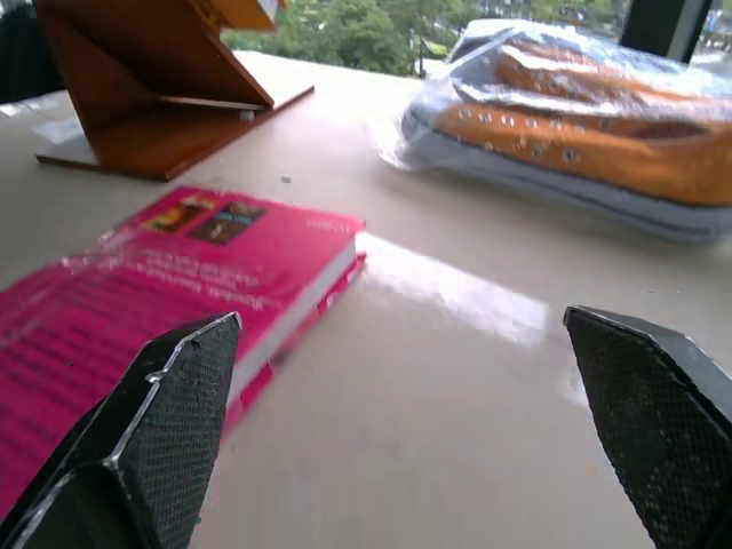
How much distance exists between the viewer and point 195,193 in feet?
0.964

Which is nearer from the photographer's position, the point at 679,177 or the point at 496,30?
the point at 679,177

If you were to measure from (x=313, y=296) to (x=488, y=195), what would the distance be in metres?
0.165

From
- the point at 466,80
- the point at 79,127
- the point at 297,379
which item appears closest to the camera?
the point at 297,379

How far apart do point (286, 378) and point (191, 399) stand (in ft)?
0.401

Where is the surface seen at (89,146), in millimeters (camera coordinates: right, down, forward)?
(-265, -125, 432)

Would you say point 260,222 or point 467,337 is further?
point 260,222

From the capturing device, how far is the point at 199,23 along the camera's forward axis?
1.219 ft

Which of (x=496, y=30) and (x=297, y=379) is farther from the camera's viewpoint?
(x=496, y=30)

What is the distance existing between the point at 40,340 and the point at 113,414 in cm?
16.6

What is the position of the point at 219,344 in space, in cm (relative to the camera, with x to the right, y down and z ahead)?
(-2.9, 1.4, 9.1)

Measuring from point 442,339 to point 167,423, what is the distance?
6.14 inches

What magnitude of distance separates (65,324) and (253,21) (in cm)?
28.5

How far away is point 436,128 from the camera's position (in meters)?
0.331

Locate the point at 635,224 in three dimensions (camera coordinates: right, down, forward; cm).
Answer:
(16.1, -2.9, 26.0)

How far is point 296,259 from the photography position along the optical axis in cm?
22.4

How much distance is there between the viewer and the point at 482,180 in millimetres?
333

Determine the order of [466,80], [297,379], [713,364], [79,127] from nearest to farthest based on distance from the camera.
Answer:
1. [713,364]
2. [297,379]
3. [466,80]
4. [79,127]

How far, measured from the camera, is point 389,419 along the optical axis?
0.175 metres

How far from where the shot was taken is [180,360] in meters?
0.073

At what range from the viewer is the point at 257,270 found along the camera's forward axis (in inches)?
8.62

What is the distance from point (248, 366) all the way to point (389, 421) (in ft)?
0.196

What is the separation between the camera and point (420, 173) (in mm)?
350
